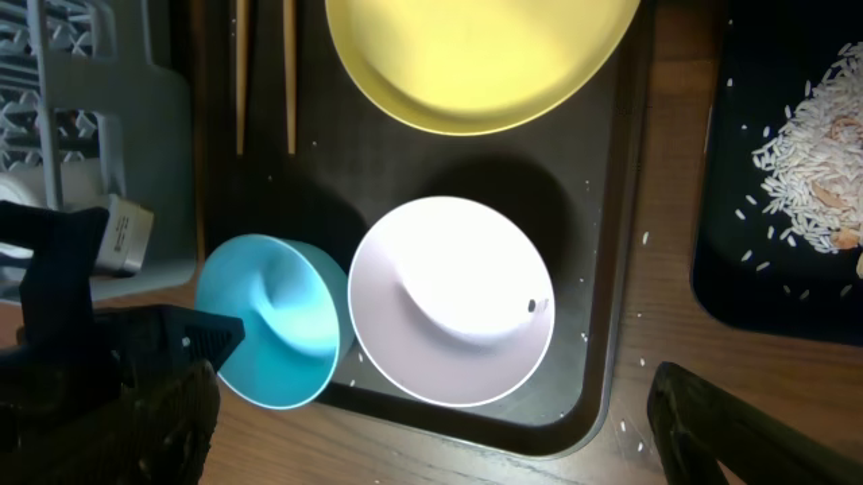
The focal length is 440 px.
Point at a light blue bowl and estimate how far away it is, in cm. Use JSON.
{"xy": [274, 283], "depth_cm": 33.6}
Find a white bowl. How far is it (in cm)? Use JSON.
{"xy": [451, 294], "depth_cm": 28.9}
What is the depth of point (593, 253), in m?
0.257
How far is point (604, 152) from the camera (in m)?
0.248
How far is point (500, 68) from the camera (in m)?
0.259
